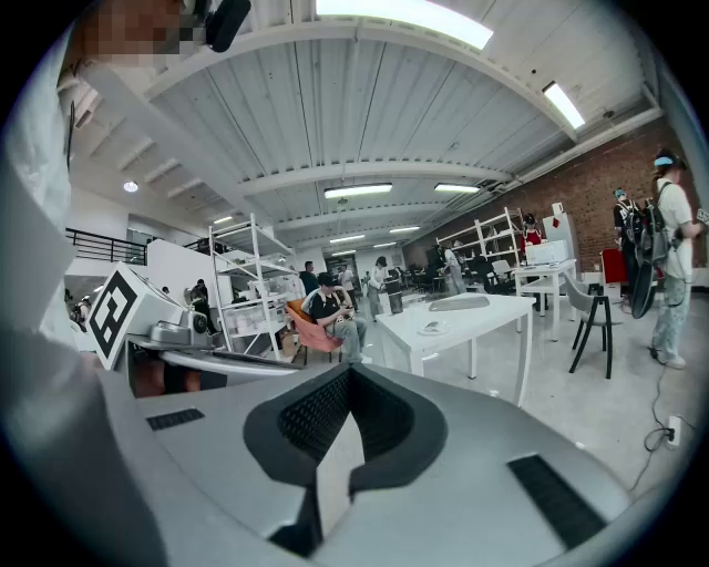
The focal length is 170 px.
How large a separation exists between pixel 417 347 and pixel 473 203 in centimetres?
535.3

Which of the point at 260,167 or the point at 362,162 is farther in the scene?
the point at 362,162

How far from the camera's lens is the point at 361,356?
2.061 meters

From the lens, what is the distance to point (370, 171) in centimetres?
240.1

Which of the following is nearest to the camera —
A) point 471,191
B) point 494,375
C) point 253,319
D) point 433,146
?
point 494,375

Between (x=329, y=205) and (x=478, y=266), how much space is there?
3.619 meters

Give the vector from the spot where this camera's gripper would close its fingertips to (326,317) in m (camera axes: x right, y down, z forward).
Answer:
(-0.315, 0.378, 1.854)

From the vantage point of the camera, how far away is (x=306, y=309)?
88.63 inches

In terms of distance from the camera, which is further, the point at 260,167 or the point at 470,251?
the point at 470,251

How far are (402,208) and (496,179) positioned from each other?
2564 millimetres

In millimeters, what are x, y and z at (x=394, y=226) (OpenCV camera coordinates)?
(1415, -1863, 5449)

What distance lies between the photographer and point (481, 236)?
372.7 cm

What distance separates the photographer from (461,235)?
15.810ft

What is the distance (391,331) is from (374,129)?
7.939 ft

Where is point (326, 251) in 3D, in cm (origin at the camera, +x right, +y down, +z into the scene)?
(-92.0, -100.0, 561.8)

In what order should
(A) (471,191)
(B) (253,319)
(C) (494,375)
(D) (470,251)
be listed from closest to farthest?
(C) (494,375), (B) (253,319), (A) (471,191), (D) (470,251)

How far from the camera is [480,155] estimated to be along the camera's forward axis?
2272 mm

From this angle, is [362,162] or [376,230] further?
[376,230]

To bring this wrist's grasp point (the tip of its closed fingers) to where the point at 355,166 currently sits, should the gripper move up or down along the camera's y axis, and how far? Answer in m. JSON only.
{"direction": "up", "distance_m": 1.884}

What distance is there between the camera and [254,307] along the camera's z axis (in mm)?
1809

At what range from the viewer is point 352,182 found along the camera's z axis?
2.969 m

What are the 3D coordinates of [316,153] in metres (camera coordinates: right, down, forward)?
(-0.531, -1.844, 2.043)

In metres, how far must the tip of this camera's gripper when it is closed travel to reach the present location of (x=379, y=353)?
2.304

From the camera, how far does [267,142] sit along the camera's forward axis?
1.604m

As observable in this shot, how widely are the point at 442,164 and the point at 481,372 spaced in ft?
11.026

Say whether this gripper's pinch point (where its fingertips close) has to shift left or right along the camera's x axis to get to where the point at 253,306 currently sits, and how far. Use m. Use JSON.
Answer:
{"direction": "left", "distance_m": 1.220}

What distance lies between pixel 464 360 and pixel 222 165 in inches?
151.92
